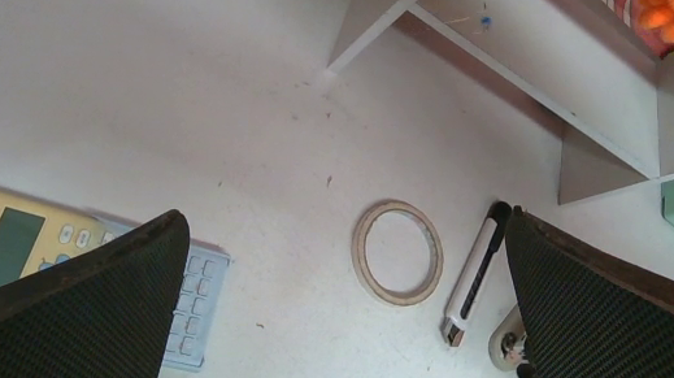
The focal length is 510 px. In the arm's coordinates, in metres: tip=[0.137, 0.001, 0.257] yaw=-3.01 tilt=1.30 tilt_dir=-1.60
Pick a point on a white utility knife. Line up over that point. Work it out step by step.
White utility knife: pixel (477, 270)
Spot straight below the gripper: (164, 303)
Error right in the picture ≈ 0.280 m
Error up in the picture ≈ 0.044 m
Picture right, in the arm's axes = (cos(yaw), sin(yaw)) = (cos(-3.01), sin(-3.01)) = (-0.991, -0.131)
Picture up, in the arm's axes = (-sin(yaw), cos(yaw)) = (0.131, -0.991)
Move = error right × picture right + error up × picture up = 0.280 × (-0.991, -0.131) + 0.044 × (0.131, -0.991) = (-0.272, -0.080) m
Goal = tip + move = (0.137, 0.001) + (-0.272, -0.080) = (-0.135, -0.079) m
Length of the move = √((-0.272)² + (-0.080)²) = 0.284 m
Lined up already (within 0.02 m)? 0.284 ≥ 0.02, so no
